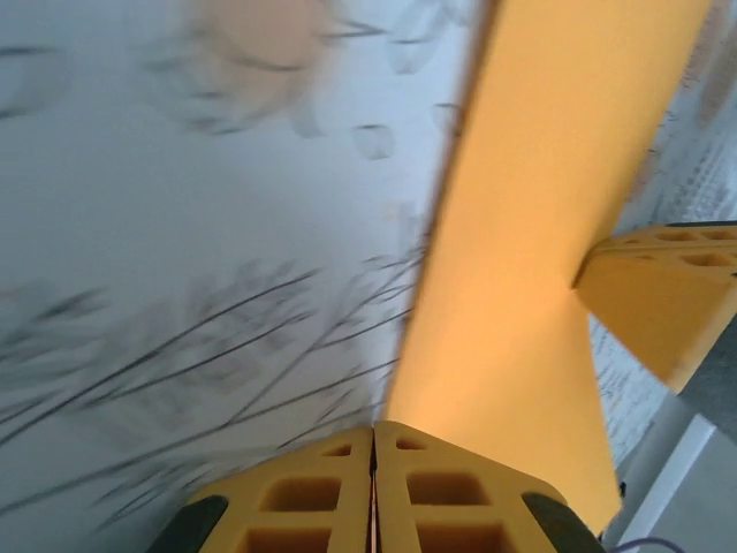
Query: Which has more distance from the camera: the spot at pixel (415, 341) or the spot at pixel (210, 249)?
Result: the spot at pixel (415, 341)
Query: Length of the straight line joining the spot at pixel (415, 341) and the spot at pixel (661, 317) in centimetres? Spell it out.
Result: eight centimetres
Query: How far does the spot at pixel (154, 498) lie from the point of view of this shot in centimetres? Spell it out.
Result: six centimetres
